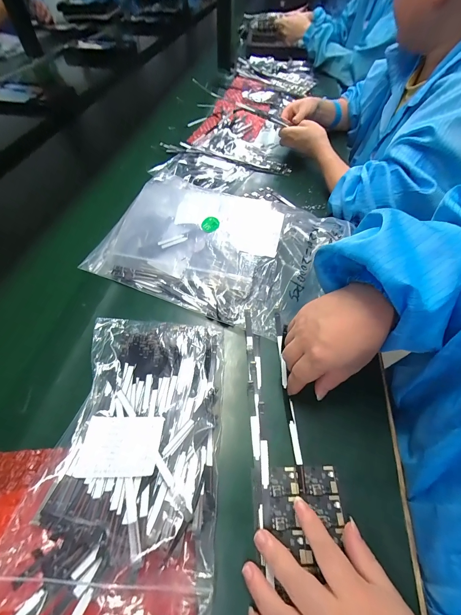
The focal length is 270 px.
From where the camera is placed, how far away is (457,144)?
348 mm

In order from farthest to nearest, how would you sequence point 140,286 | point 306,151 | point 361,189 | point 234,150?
point 234,150, point 306,151, point 361,189, point 140,286

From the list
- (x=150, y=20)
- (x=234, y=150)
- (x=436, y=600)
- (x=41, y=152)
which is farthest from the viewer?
(x=150, y=20)

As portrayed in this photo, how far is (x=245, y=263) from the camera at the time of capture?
1.134ft

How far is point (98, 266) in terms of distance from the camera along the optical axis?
37.7 centimetres

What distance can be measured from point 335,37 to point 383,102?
60.2cm

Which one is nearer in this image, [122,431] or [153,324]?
[122,431]

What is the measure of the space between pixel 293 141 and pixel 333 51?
2.273 ft

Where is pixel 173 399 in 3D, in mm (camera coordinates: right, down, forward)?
(-59, 94, 276)

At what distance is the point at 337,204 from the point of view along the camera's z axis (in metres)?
0.439

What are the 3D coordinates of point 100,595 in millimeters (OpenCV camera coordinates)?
(-81, 179, 167)

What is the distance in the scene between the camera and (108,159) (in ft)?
4.682

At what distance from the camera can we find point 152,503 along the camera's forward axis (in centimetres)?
21.4

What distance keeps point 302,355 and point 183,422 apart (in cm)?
13.0

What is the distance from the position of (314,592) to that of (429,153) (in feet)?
1.599

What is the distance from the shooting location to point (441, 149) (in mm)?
354

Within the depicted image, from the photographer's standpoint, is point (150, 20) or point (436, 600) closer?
point (436, 600)

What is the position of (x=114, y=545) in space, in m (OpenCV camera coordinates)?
(-0.082, 0.168, 0.189)

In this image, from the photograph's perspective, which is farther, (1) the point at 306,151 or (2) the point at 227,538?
(1) the point at 306,151

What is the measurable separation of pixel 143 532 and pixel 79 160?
1.595 meters

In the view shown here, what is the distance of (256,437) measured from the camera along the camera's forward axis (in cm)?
26.1

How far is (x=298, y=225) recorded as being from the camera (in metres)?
0.441

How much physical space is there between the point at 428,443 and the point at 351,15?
5.431 feet
